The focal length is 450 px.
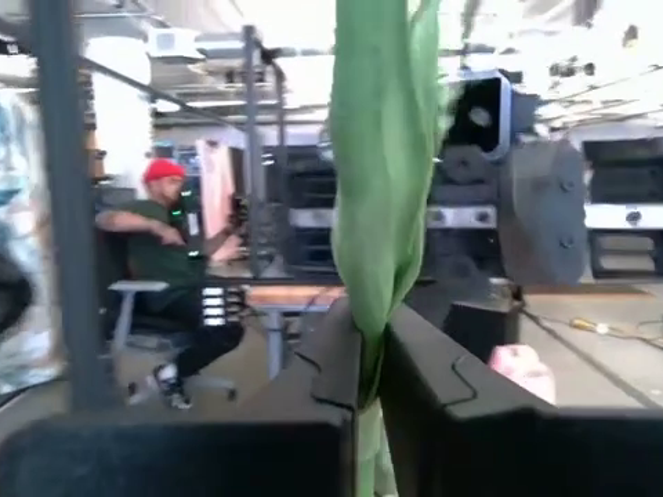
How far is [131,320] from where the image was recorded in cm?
225.8

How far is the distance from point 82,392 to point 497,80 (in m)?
0.468

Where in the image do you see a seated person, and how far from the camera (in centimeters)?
(171, 235), 217.9 centimeters

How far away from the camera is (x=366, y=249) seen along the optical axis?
3.58 inches

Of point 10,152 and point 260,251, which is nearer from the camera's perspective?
point 260,251

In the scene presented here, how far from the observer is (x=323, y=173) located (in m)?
0.248

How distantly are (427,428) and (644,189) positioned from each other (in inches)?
7.58

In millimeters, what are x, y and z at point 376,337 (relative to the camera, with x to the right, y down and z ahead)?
(9, 18, 93)

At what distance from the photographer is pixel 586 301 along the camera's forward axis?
4189mm

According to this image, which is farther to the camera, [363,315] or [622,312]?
[622,312]

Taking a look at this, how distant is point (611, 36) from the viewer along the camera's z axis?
4.212 metres

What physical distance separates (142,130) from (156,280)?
303.4 cm

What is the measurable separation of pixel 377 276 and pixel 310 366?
2.9 centimetres

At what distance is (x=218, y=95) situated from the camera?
5054mm

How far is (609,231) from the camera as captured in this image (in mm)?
203

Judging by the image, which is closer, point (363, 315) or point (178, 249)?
point (363, 315)

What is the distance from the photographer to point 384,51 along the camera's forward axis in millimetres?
82

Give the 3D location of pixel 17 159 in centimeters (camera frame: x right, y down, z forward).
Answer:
(-197.7, -56.0, 271.1)
